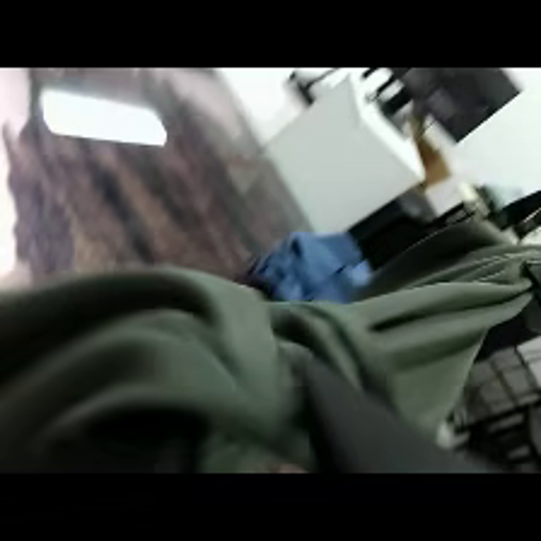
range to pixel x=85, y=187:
75 centimeters
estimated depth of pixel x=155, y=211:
83 centimeters
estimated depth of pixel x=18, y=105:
73 centimeters
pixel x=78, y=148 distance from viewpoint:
77 centimeters
